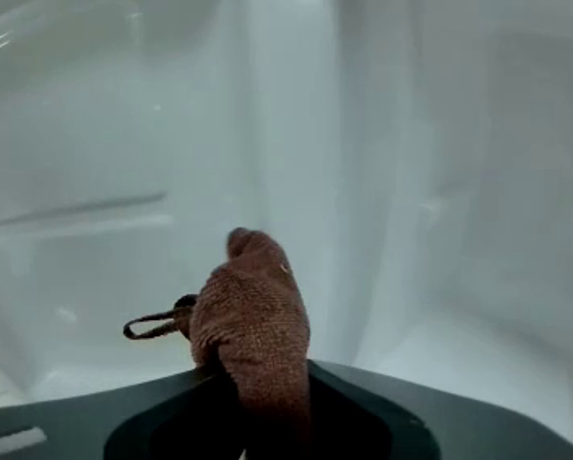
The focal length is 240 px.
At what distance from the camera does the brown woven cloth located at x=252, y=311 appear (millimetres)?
Around 84 mm.
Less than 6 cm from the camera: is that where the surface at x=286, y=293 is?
No.
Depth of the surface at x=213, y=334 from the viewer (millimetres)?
Around 82 mm.
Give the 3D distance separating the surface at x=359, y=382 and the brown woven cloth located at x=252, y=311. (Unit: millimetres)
Around 45 mm.
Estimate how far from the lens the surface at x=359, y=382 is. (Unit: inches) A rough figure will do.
Around 3 in.
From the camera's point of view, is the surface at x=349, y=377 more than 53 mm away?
Yes.
